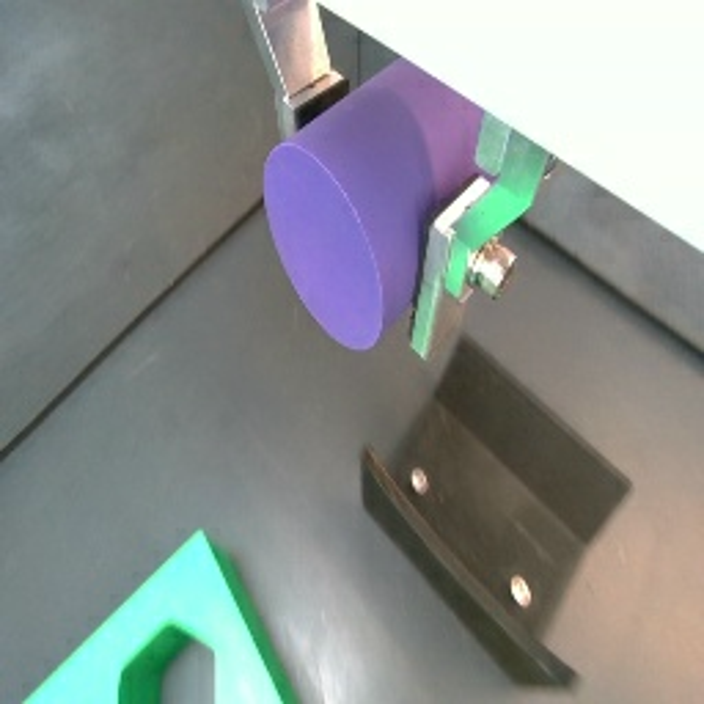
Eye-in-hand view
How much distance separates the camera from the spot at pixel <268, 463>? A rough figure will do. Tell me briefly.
Estimated at 30 centimeters.
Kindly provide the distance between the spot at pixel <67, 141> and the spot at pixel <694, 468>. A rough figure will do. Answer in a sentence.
The distance is about 47 centimeters.
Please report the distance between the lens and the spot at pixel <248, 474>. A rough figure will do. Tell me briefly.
About 30 centimeters.
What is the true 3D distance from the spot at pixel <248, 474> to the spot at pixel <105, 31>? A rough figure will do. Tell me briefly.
approx 26 centimeters
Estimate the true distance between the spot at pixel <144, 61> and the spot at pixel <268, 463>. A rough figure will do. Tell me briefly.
25 centimeters or so.
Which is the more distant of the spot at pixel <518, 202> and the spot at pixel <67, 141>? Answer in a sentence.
I think the spot at pixel <67, 141>.
